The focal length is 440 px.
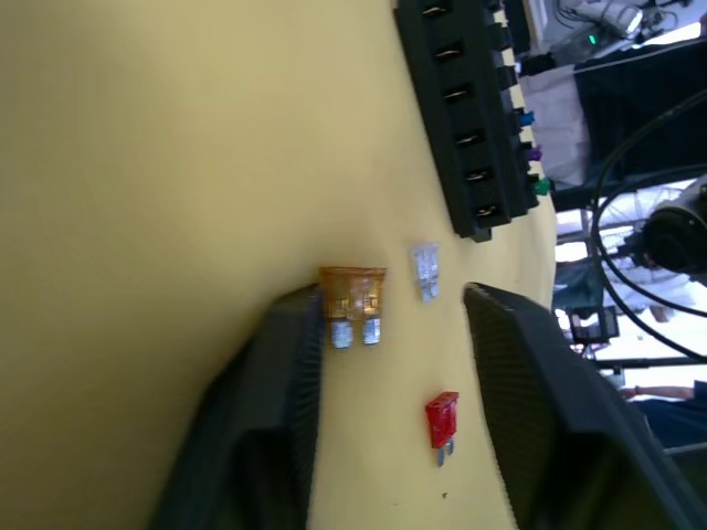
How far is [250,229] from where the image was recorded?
83 millimetres

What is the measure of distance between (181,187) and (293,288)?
0.031m

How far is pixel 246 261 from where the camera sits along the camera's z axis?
81 millimetres

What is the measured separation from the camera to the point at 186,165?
7.3 centimetres

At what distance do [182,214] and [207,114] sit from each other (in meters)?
0.020

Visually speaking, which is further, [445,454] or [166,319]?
[445,454]

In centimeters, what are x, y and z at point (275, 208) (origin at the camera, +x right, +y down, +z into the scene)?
(-1.6, -1.1, 9.0)

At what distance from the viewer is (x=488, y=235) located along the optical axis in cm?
21.9

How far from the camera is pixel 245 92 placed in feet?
0.285

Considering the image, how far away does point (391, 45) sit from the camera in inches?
6.52

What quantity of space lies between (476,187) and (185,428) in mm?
157

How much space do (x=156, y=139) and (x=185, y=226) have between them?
1.4cm

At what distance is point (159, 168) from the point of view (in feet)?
0.225

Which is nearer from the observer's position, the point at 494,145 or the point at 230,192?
the point at 230,192

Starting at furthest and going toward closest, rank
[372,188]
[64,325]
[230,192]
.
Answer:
1. [372,188]
2. [230,192]
3. [64,325]

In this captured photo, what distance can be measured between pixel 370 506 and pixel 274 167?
0.077 meters

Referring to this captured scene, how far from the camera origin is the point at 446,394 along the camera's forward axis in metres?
0.145

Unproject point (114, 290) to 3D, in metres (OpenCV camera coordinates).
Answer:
(-0.033, 0.004, 0.061)

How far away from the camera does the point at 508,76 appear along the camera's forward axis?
17.5 centimetres

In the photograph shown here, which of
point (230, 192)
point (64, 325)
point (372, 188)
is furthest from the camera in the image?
point (372, 188)

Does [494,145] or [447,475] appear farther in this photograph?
[494,145]

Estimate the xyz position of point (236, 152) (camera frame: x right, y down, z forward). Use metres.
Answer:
(-0.022, -0.021, 0.083)
